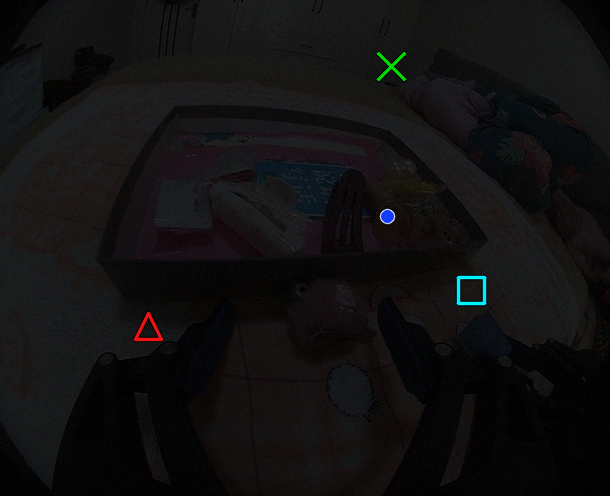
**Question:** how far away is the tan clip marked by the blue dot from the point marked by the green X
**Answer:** 3.002 m.

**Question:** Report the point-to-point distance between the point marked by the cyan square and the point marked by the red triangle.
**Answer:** 0.256 m.

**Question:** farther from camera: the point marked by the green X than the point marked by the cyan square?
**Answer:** Yes.

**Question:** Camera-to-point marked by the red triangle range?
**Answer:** 0.100 m.

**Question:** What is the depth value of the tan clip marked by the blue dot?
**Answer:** 0.185 m.

